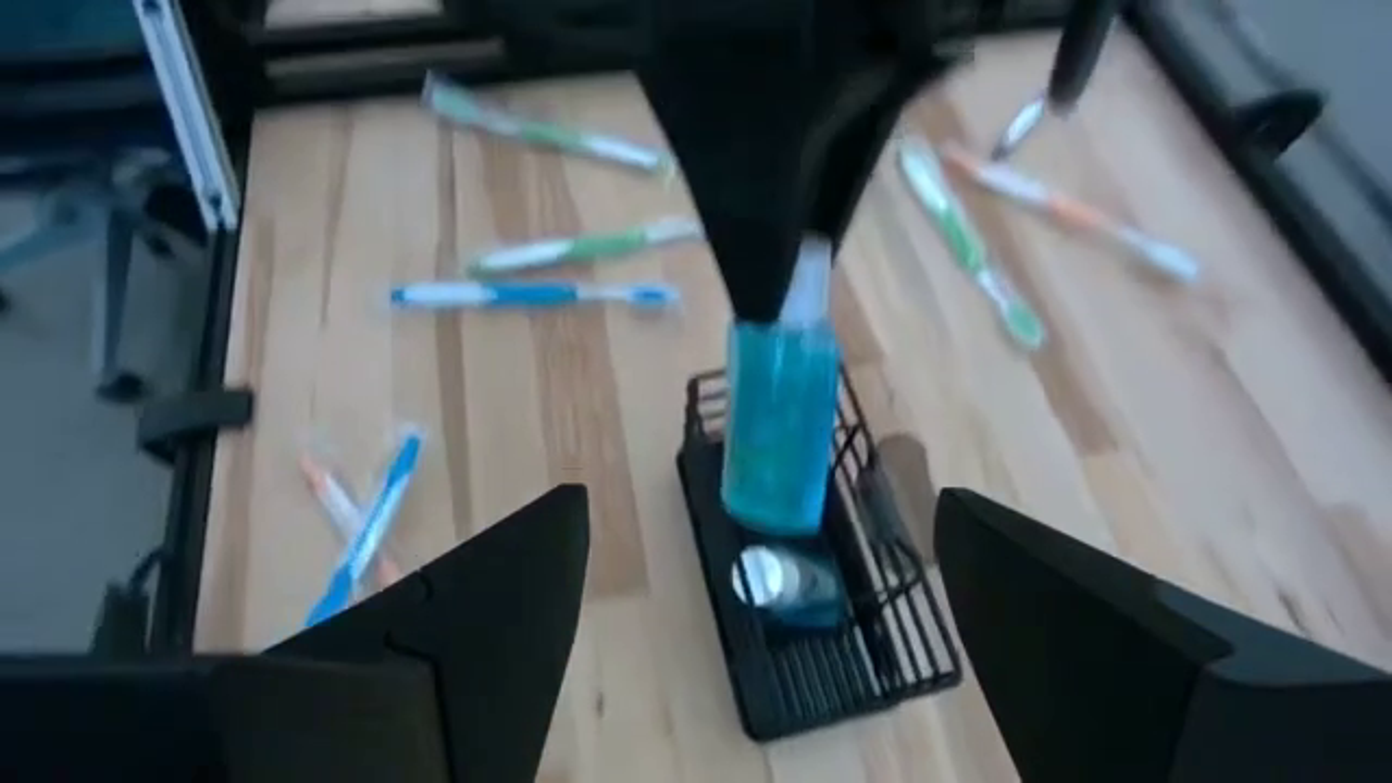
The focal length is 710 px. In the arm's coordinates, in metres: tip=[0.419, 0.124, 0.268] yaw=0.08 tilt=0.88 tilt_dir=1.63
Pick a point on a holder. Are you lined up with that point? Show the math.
Holder: at (814, 675)
Going straight down, the gripper lands at: (704, 710)
Gap right in the image ≈ 0.055 m
Gap up in the image ≈ 0.016 m
Image right, in the arm's axes = (cos(yaw), sin(yaw)) = (cos(0.08), sin(0.08)) = (0.997, 0.080)
Image up, in the arm's axes = (-sin(yaw), cos(yaw)) = (-0.080, 0.997)
Move = gap right × image right + gap up × image up = 0.055 × (0.997, 0.080) + 0.016 × (-0.080, 0.997) = (0.054, 0.020) m
Goal = tip + move = (0.419, 0.124) + (0.054, 0.020) = (0.473, 0.144) m
Distance to move = √(0.054² + 0.020²) = 0.058 m
Lined up (within 0.02 m)? 0.058 ≥ 0.02, so no
